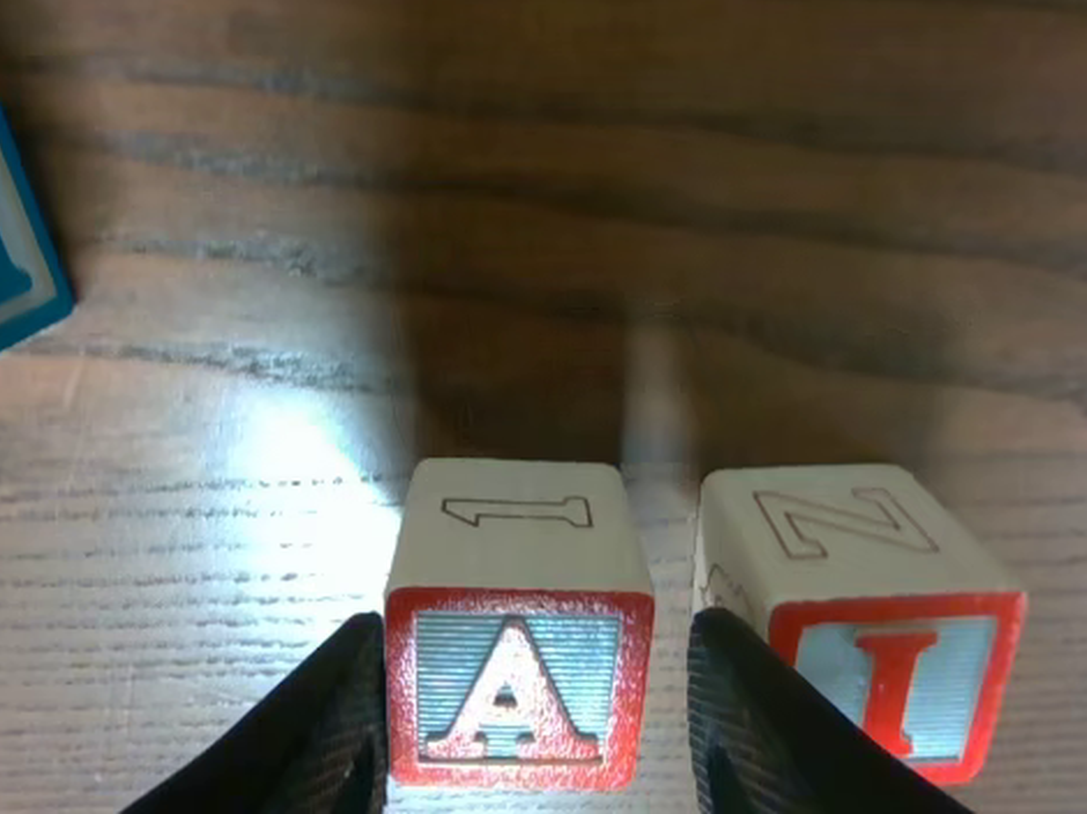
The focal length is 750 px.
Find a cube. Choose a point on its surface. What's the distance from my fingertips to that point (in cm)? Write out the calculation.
Where the fingertips would meet: at (530, 670), depth: about 9.5 cm
Cube: at (521, 581), depth: about 8.4 cm
Forward = object depth - fingertip depth = 8.4 - 9.5 = -1.1 cm
Right of the fingertips: about -0.1 cm
Down from the fingertips: about -1.4 cm
Distance = sqrt(forward^2 + right^2 + down^2) = sqrt((-1.1)^2 + (-0.1)^2 + (-1.4)^2) = 1.8 cm
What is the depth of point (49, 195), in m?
0.09
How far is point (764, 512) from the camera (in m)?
0.10
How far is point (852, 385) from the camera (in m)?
0.11
